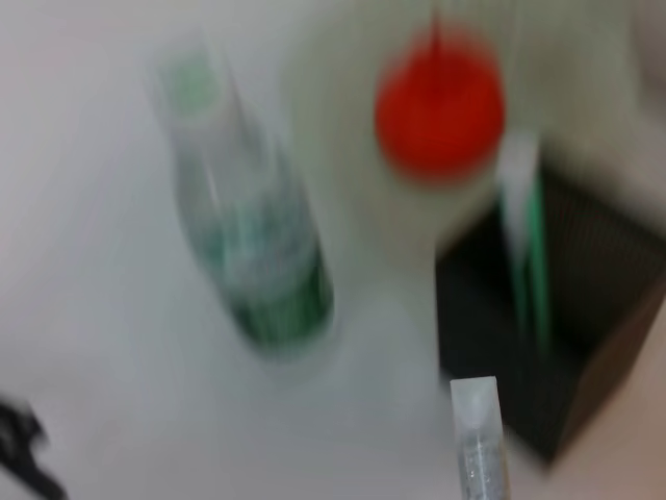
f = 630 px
- measured depth of the bottle seen at 255,249: 10.9 in
- est. distance the bottle seen at 255,249 to point 259,361: 4.3 in
- more remote of point 146,155 and point 555,145: point 146,155
- farther item, point 405,332 vs point 90,117: point 90,117
- point 309,165 depth value: 17.2 in
- distance camera to point 259,361: 14.4 in
- depth of point 644,65: 16.4 in
